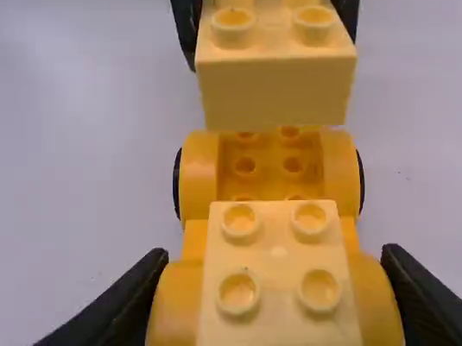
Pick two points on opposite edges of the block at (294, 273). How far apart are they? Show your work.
Actual span: about 3.2 cm
Opposite edges: (204, 273), (349, 273)
Span in pixels = 349 - 204 = 145 px
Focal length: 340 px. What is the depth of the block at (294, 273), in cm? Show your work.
Distance from the camera = focal length * actual span / span in pixels = 340 * 3.2 / 145 = 7.5 cm
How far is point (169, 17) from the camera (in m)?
0.23
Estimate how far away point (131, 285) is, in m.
0.07
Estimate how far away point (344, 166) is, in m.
0.11
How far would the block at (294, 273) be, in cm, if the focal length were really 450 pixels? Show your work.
Distance from the camera = focal length * actual span / span in pixels = 450 * 3.2 / 145 = 9.9 cm
